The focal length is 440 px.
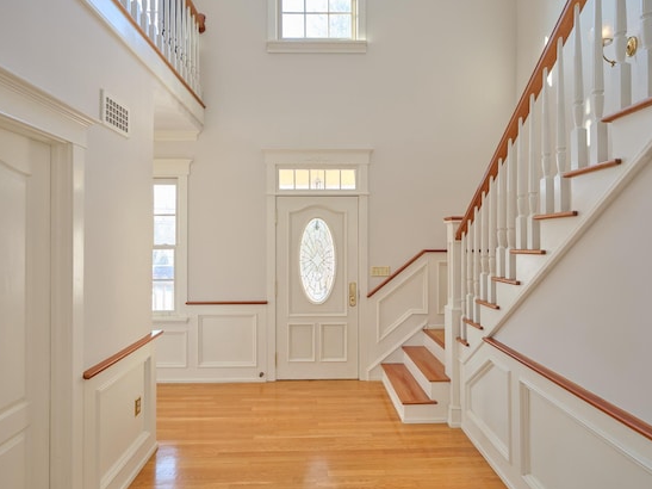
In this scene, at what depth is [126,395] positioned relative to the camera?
2.63 meters

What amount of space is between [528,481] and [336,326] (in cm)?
256

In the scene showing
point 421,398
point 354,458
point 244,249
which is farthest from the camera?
point 244,249

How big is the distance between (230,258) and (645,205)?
12.3ft

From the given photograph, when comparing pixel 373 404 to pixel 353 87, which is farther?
pixel 353 87

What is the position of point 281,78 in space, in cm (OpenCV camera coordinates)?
(-47, -178, 467)

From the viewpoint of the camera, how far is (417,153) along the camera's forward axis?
475 cm

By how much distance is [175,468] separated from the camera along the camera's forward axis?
9.26 feet

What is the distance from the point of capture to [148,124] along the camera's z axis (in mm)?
2925

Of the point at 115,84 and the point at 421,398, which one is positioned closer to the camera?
the point at 115,84

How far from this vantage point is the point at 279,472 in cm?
277

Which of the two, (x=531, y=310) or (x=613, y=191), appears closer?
(x=613, y=191)

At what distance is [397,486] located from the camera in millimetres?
2635

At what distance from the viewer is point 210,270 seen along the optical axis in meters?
4.61

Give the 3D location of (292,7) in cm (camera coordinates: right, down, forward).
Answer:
(-37, -259, 479)

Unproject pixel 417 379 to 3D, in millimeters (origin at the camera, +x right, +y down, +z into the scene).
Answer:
(848, 1253, 4056)

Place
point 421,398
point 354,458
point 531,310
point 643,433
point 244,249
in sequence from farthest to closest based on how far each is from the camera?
1. point 244,249
2. point 421,398
3. point 354,458
4. point 531,310
5. point 643,433

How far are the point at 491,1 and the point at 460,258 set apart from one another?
10.1ft

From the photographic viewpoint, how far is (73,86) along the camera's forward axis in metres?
2.00

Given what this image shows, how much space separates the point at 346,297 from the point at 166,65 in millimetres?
2786

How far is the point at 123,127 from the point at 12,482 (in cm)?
183

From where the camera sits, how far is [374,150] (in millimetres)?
4703

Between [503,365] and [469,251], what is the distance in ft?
3.18
